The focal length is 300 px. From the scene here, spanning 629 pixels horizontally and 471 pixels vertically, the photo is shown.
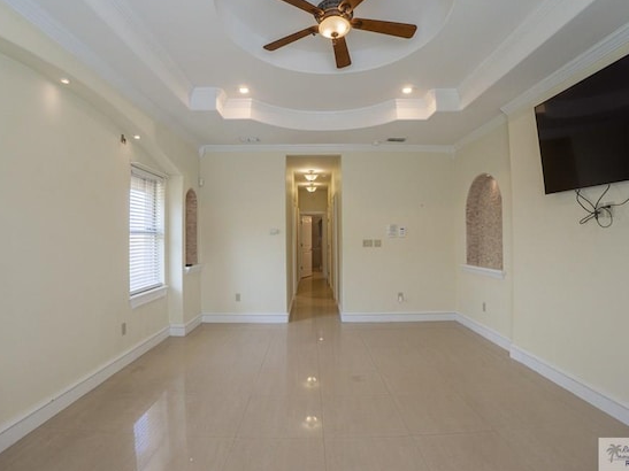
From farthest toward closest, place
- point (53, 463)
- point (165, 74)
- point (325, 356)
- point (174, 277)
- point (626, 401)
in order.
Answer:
point (174, 277), point (325, 356), point (165, 74), point (626, 401), point (53, 463)

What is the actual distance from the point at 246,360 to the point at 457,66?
3674 millimetres

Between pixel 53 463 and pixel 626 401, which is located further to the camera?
pixel 626 401

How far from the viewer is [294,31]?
259 centimetres

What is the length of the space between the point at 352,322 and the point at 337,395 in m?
2.19

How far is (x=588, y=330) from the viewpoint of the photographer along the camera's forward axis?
2403mm

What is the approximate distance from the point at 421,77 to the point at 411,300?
313 cm

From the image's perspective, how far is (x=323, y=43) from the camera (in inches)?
106

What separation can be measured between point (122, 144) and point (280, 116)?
177 centimetres

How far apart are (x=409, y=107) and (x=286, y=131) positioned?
156 cm

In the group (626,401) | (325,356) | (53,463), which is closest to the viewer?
(53,463)

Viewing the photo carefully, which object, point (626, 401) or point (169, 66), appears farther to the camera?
point (169, 66)

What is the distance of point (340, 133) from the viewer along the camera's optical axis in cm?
403

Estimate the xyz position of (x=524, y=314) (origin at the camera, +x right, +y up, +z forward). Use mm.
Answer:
(2179, -814, 3099)

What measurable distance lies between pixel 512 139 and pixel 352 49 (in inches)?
76.1

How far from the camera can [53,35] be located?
79.1 inches

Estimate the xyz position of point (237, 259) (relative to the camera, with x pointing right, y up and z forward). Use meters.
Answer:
(-1.19, -0.36, 4.64)

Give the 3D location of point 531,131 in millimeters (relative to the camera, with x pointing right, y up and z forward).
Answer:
(2115, 1014, 2894)

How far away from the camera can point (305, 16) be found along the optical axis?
241cm

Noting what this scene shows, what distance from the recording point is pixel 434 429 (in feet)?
6.82

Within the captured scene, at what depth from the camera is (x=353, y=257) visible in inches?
185

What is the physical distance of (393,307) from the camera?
4.70 m

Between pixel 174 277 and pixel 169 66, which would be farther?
pixel 174 277
